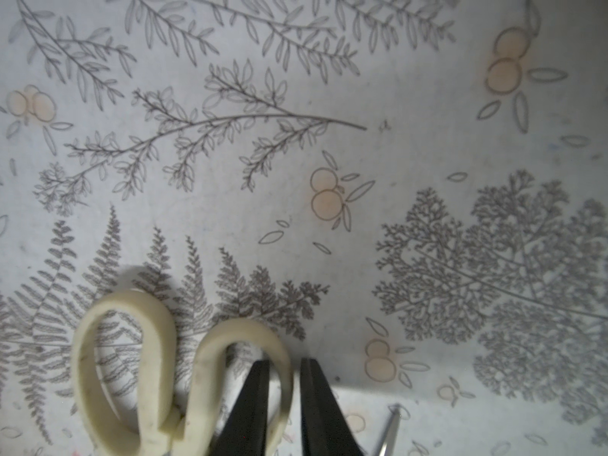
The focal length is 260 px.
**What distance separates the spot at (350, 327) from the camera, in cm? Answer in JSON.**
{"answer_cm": 9.3}

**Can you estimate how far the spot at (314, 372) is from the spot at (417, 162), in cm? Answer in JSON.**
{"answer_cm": 7.1}

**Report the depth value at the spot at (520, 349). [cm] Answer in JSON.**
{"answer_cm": 9.3}

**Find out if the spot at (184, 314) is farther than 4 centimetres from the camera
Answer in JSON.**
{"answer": true}

